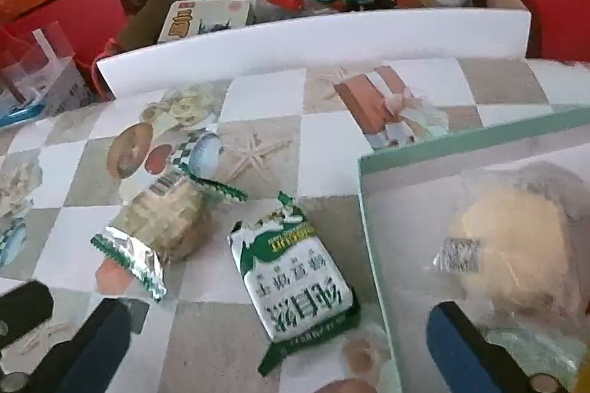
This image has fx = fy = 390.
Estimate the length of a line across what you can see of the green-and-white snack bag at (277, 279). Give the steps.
True size ~ 6.5 cm
Endpoints: (249, 226), (313, 345)
Apparent size = sqrt((313 - 249)**2 + (345 - 226)**2) = 135 px
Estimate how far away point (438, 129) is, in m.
0.231
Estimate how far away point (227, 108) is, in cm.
28.3
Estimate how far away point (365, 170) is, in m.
0.198
